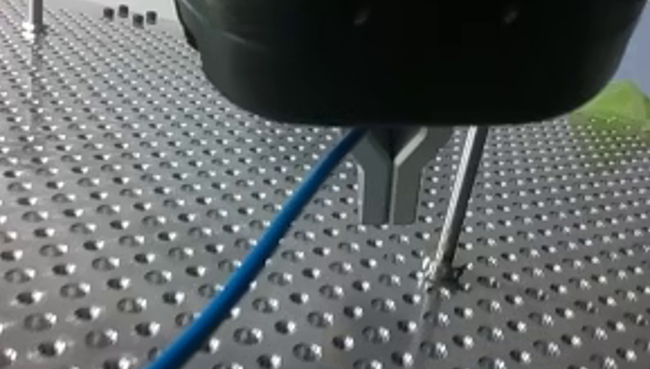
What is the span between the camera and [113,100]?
0.421 m

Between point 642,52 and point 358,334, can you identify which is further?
point 642,52

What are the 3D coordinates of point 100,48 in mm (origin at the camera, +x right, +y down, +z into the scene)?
(-174, -105, 532)

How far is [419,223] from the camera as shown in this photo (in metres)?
0.326

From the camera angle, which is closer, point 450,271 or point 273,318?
point 273,318

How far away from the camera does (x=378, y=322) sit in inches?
9.50

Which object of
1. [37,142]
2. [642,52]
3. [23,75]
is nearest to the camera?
[37,142]

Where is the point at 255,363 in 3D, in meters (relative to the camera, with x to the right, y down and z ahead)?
(-0.021, 0.054, 0.208)

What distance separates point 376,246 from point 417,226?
0.032 meters

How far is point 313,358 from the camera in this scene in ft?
0.719

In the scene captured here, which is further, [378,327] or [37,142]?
[37,142]

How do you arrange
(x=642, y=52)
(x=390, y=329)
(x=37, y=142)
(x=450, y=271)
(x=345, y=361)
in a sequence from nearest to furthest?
(x=345, y=361)
(x=390, y=329)
(x=450, y=271)
(x=37, y=142)
(x=642, y=52)

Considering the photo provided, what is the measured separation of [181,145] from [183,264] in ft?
0.419

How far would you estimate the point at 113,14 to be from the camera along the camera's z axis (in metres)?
0.654

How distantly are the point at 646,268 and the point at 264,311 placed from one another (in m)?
0.192

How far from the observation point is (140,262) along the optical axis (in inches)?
10.15

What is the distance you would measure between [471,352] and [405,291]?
0.039 meters

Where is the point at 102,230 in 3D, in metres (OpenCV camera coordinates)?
(-0.087, 0.018, 0.268)

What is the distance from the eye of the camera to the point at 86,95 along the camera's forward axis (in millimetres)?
421

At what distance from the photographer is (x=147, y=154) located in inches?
13.78

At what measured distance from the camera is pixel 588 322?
0.874 feet

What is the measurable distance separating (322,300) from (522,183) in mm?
207

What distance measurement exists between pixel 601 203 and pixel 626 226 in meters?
0.029
